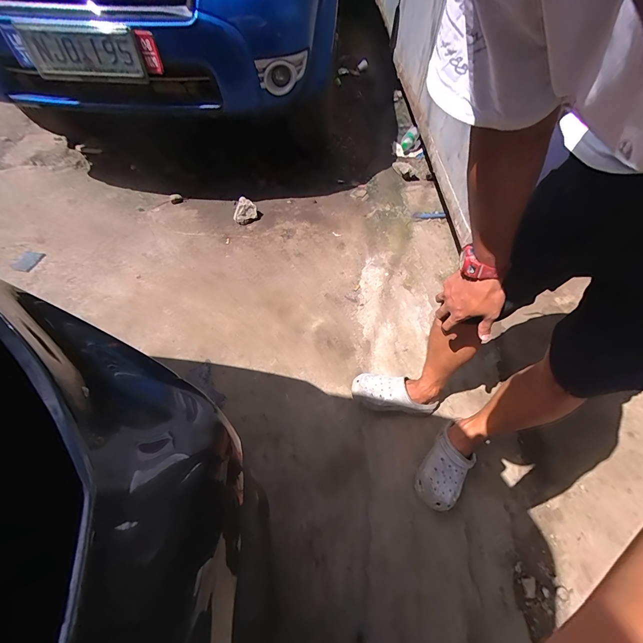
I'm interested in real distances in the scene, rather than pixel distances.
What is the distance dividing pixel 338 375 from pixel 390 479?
0.35 meters

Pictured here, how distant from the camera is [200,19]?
3.377 feet

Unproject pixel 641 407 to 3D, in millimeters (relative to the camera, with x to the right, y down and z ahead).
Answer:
(1034, 279, 1014)

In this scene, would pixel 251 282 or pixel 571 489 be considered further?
pixel 251 282

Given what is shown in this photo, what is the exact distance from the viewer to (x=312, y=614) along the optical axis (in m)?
0.69

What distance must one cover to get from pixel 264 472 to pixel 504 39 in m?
0.93

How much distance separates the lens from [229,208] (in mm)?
1598

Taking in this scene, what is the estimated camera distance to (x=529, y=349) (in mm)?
1124

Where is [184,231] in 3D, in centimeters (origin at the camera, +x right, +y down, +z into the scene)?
(-64.6, -42.6, 148.2)

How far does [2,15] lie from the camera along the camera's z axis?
38.40 inches

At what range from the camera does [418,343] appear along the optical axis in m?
1.15

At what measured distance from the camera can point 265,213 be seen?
155.1 cm

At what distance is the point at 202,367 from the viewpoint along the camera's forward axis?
3.448 feet

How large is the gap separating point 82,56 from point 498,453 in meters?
1.86

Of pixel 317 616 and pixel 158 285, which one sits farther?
pixel 158 285

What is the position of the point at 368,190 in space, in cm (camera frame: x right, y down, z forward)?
(25.5, -70.8, 169.3)

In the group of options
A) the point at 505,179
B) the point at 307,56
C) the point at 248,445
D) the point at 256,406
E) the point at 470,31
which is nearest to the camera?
the point at 470,31

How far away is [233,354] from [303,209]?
0.88 m

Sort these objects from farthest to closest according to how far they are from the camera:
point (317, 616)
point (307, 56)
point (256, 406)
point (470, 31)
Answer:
point (307, 56), point (256, 406), point (317, 616), point (470, 31)

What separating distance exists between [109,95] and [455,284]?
4.583ft

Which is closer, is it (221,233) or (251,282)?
(251,282)

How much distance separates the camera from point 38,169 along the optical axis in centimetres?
168.7

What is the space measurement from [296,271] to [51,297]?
922mm
